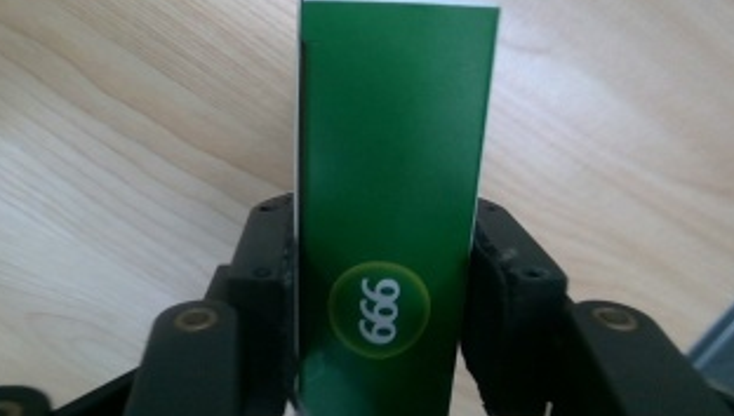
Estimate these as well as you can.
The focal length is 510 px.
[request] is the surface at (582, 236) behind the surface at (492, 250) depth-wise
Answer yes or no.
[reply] yes
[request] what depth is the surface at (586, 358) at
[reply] From the viewpoint of this photo, the surface at (586, 358) is 68 mm away.
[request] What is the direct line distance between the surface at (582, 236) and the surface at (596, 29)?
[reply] Going straight from the surface at (582, 236) to the surface at (596, 29) covers 89 mm.
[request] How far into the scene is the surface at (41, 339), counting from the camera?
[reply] The camera sees the surface at (41, 339) at a depth of 227 mm.
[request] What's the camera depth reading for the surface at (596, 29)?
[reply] The surface at (596, 29) appears at a camera distance of 213 mm.
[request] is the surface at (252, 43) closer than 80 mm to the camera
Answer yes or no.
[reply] no
